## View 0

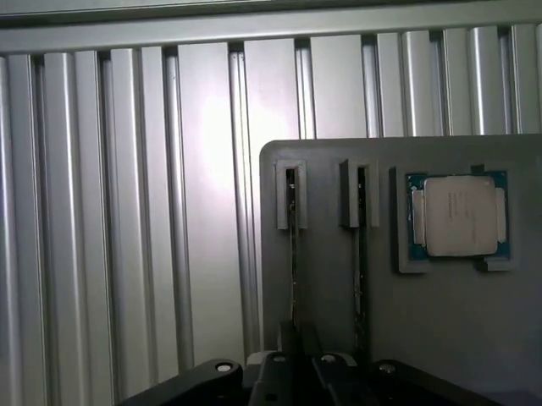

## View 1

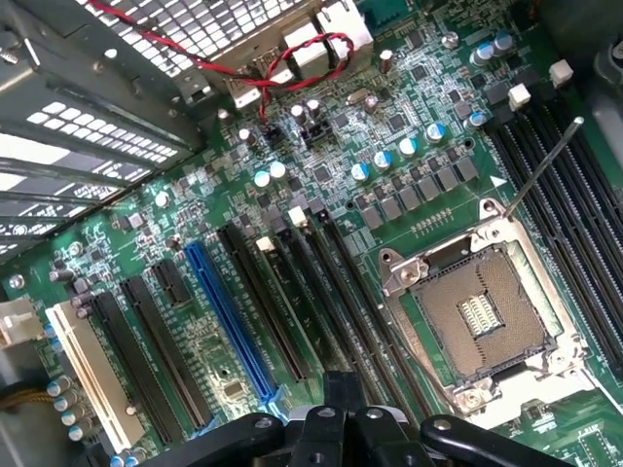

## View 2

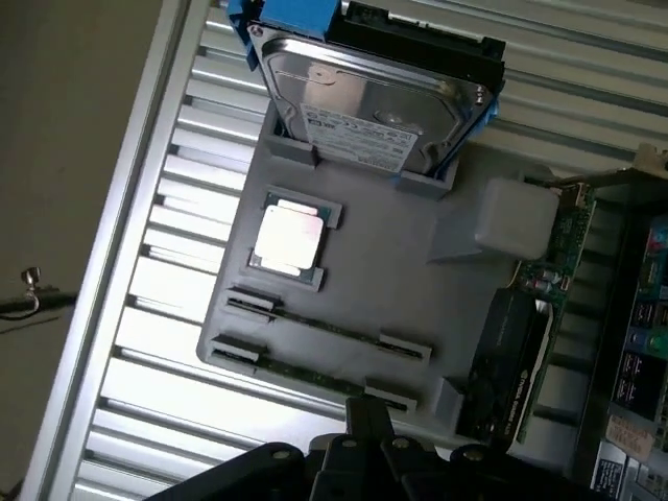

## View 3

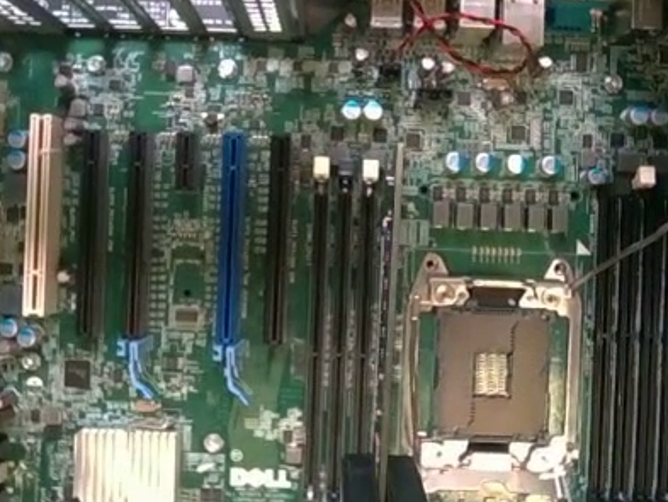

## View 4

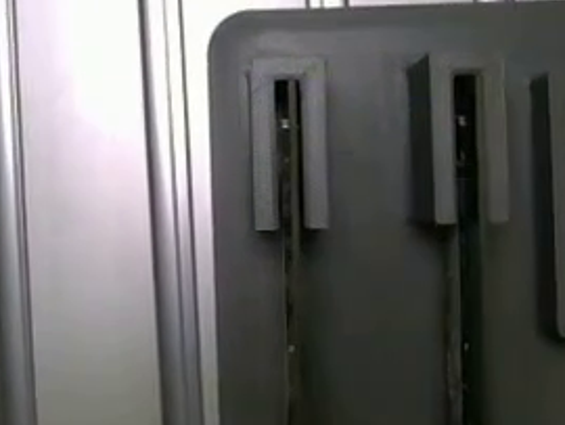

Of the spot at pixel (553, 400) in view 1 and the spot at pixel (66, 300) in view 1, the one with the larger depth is the spot at pixel (66, 300) in view 1.
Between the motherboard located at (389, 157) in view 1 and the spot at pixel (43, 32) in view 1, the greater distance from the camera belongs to the motherboard located at (389, 157) in view 1.
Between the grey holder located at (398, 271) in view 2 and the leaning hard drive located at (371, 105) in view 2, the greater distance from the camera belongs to the grey holder.
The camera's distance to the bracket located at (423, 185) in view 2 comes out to 0.272 m.
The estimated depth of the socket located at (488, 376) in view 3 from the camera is 0.298 m.
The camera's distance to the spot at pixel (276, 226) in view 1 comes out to 0.184 m.
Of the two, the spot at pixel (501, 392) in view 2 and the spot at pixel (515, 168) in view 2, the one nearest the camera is the spot at pixel (501, 392) in view 2.
